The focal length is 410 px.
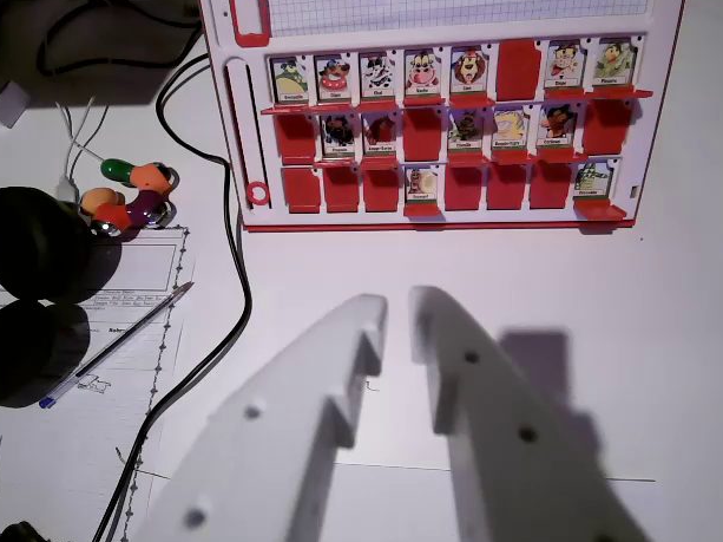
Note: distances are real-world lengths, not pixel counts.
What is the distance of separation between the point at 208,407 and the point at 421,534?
168 millimetres

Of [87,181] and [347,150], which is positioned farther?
[87,181]

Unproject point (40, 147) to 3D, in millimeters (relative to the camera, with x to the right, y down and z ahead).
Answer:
(-312, -121, 394)

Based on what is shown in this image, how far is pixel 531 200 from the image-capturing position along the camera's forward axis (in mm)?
305

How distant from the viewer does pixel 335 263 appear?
12.90 inches

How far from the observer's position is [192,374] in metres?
0.305

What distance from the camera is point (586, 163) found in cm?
29.0

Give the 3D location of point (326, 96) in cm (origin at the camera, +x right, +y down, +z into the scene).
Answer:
(-2.5, -12.4, 28.6)

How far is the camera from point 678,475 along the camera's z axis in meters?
0.261

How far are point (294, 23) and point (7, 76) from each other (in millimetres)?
377

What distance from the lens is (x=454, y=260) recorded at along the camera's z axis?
0.318 metres

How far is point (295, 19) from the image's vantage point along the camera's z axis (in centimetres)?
26.5

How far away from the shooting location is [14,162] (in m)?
0.391

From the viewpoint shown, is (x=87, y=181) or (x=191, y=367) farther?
(x=87, y=181)

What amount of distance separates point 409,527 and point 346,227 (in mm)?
213

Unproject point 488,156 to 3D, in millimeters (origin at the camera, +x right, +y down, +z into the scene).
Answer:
(93, -84, 294)

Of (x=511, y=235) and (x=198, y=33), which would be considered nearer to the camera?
(x=511, y=235)

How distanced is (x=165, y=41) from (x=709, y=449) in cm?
57.7

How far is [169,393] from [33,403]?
113 mm

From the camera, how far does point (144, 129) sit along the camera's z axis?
39.0 centimetres

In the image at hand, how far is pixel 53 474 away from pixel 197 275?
171 mm
